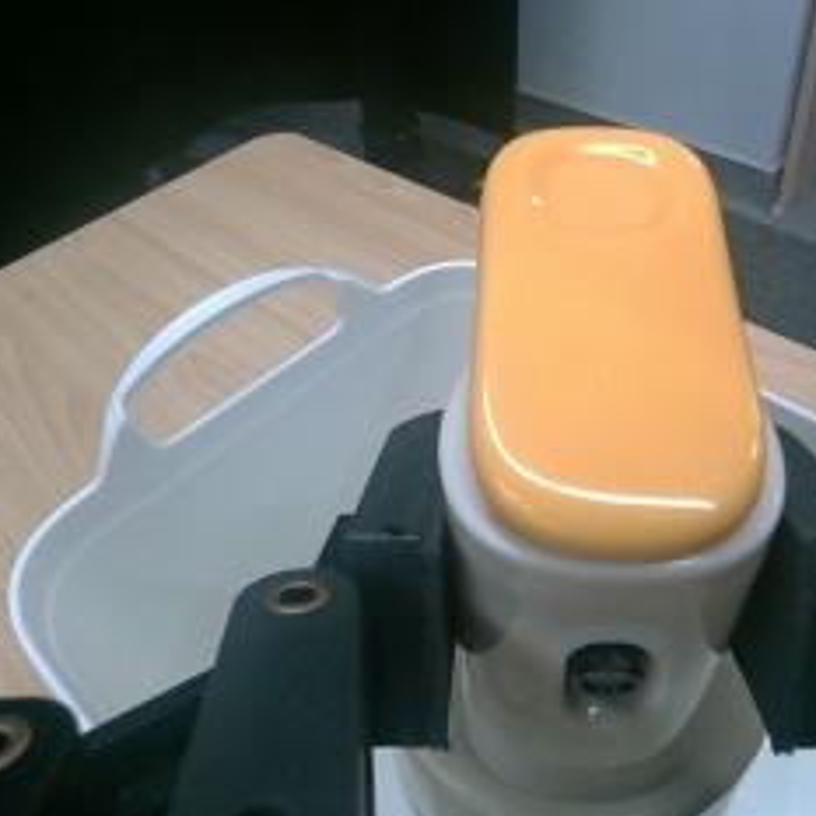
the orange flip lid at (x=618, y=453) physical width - 2.7 centimeters
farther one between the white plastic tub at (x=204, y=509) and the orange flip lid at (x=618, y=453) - the white plastic tub
